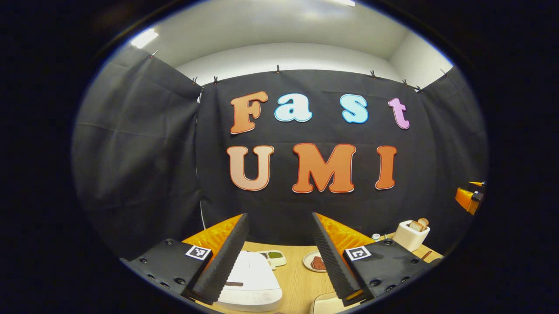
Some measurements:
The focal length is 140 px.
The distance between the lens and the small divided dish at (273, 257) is 55.3 cm.
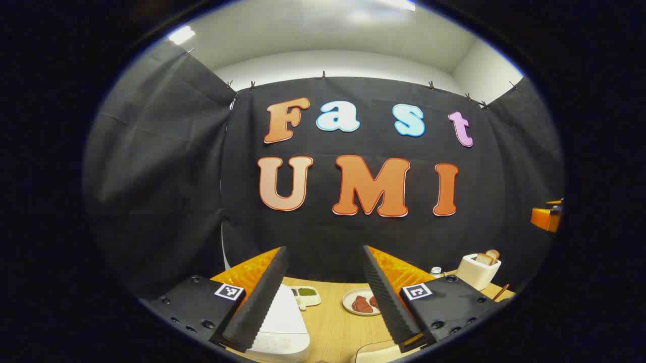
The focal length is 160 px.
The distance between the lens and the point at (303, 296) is 48.5 cm.
